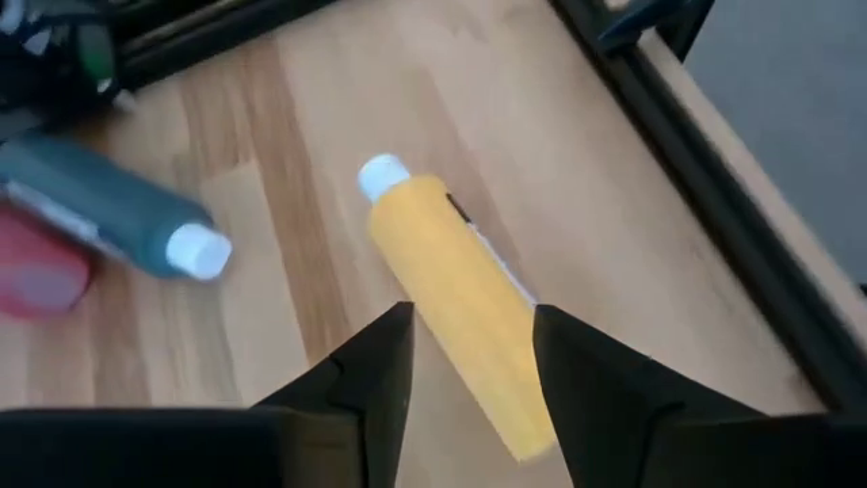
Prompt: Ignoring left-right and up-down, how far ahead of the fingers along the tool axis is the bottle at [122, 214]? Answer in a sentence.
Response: Projected onto the approach axis, the distance from the fingertips to the bottle at [122, 214] comes to 5.5 in.

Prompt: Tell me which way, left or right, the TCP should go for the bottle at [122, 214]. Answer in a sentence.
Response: To bring the tool in line with the bottle at [122, 214], nudge it left.

